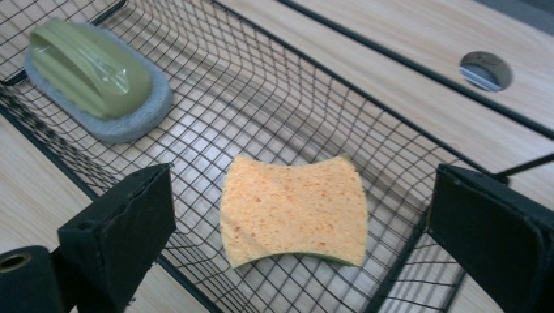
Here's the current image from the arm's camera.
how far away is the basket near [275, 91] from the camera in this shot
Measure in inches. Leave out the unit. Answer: 10.3
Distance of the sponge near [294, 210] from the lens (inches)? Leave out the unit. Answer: 7.5
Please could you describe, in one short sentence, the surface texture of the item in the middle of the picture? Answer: Its surface is porous, with many small holes and specks.
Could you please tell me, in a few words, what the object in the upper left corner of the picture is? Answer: A scrubber with a green handle
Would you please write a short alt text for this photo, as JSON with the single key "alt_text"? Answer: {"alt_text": "A pale orange sponge and a green-handled scrubber in a black wire basket, with dark gripper fingers on either side"}
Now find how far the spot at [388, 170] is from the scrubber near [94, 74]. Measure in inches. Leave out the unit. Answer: 9.5
